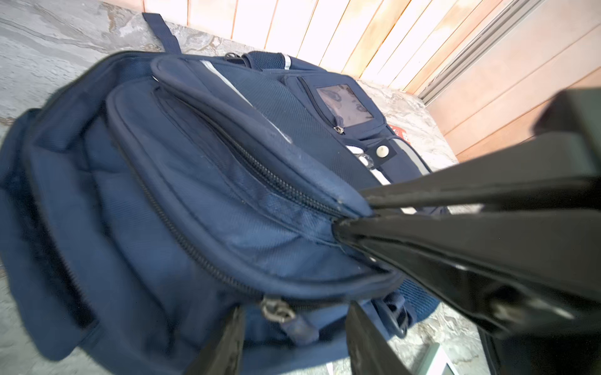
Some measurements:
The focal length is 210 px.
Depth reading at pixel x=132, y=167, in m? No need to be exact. 0.12
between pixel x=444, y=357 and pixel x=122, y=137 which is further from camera pixel x=444, y=357
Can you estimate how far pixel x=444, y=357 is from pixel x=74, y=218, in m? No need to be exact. 0.39
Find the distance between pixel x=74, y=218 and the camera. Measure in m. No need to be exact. 0.11
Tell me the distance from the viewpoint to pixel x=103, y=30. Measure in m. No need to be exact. 0.28
